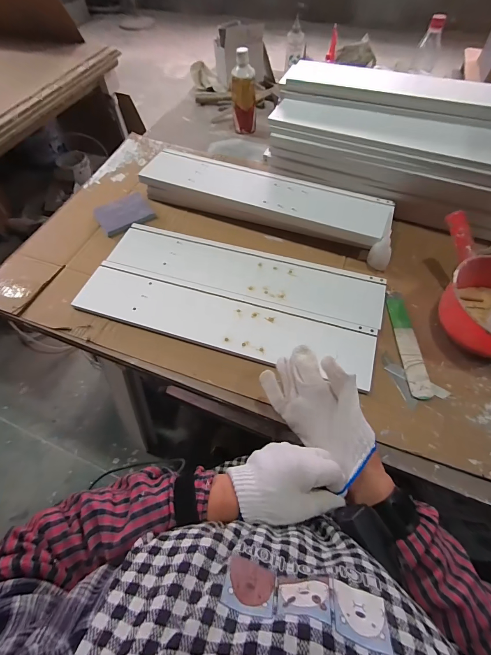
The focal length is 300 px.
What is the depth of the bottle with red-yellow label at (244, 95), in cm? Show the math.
Opposite edges: (242, 46), (244, 134)
Actual span across the line of sight ≈ 24.2 cm
Span in pixels = √((244 − 242)² + (134 − 46)²) = 88 px
Depth = focal length × actual span / span in pixels = 300 × 24.2 / 88 = 82.5 cm
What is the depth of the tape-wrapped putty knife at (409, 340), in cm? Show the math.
Opposite edges: (388, 291), (425, 400)
Actual span across the line of sight ≈ 20.2 cm
Span in pixels = √((425 − 388)² + (400 − 291)²) = 115 px
Depth = focal length × actual span / span in pixels = 300 × 20.2 / 115 = 52.7 cm
